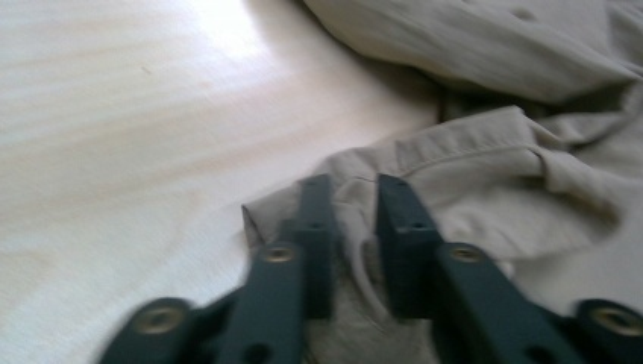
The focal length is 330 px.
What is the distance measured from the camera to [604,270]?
118mm

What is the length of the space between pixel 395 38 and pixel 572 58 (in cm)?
8.1

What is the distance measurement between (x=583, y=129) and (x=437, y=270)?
146mm

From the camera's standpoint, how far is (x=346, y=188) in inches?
4.27

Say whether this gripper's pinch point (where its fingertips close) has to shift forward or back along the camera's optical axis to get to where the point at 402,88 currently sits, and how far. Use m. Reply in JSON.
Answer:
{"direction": "forward", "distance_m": 0.052}

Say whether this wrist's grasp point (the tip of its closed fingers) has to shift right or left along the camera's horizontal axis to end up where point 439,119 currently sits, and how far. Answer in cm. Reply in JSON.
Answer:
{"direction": "right", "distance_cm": 4.7}

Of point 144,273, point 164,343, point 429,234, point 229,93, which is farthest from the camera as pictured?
point 229,93

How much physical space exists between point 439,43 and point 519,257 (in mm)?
98

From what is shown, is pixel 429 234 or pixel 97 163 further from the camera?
pixel 97 163

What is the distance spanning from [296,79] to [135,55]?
0.225 ft

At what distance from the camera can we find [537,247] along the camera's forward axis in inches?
4.36

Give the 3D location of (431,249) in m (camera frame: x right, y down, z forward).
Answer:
(0.025, 0.015, 0.075)

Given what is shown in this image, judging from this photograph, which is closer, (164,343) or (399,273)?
(164,343)

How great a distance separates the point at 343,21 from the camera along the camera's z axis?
165mm

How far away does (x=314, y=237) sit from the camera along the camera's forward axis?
76mm

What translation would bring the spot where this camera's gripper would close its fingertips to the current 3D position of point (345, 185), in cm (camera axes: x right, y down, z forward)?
(-0.2, -0.6, -0.3)

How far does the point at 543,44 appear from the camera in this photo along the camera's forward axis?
0.15 m

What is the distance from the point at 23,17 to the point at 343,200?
15.2 centimetres

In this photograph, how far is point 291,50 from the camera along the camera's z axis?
0.16m

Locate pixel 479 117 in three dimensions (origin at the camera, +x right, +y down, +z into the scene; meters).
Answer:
(0.063, -0.026, 0.131)

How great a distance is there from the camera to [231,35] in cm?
15.7

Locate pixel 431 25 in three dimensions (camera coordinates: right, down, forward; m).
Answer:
(0.050, -0.072, 0.149)

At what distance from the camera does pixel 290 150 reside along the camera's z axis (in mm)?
132

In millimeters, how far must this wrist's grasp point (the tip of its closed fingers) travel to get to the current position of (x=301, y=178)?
19

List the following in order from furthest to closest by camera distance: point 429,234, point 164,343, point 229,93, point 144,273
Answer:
point 229,93
point 144,273
point 429,234
point 164,343

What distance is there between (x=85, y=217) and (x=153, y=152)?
30 mm

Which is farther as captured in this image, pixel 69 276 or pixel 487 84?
pixel 487 84
